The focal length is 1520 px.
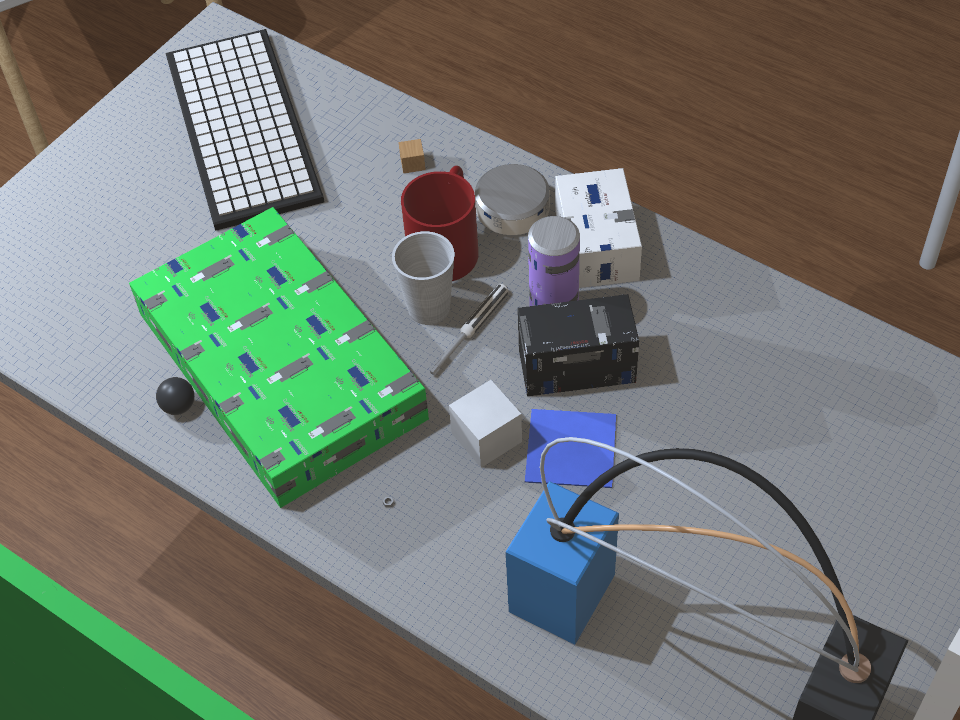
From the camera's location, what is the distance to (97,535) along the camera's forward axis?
95.92 inches

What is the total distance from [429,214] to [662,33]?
4.925ft

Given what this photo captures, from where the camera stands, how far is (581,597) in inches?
53.90

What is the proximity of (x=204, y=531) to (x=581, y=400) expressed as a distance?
103.0 centimetres

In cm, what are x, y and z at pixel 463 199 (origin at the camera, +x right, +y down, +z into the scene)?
(-1.8, -17.7, 167.8)

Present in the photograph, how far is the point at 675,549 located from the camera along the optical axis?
148.5cm

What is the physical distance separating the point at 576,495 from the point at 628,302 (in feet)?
0.883

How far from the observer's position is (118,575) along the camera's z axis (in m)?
2.393

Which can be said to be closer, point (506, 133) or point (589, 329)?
point (589, 329)

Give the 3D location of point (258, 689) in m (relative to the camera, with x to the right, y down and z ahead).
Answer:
(-0.331, 0.493, 2.271)

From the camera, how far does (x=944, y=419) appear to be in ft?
5.119

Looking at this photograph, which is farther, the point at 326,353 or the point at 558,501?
the point at 326,353

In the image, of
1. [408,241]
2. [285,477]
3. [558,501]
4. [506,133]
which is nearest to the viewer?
[558,501]

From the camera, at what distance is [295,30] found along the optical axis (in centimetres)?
311.1

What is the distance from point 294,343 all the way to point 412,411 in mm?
144

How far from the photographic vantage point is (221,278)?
5.353ft

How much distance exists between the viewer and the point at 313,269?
1.634 metres
